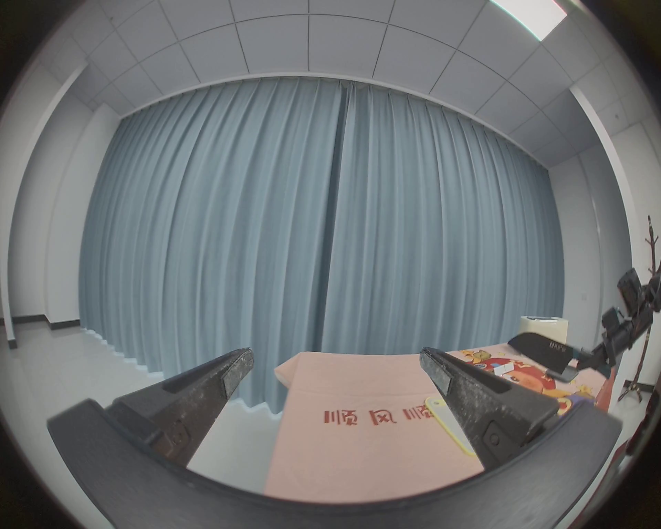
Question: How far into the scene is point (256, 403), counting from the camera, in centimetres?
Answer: That's 102.1 cm.

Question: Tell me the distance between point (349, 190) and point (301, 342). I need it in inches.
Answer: Somewhere around 39.2 in.

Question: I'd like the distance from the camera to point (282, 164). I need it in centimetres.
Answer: The camera is 109.7 cm from point (282, 164).

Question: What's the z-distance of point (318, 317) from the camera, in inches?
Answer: Its depth is about 42.0 in.

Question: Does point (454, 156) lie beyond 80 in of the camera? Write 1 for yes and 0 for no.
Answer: 0

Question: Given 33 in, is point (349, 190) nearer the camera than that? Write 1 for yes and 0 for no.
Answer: 0

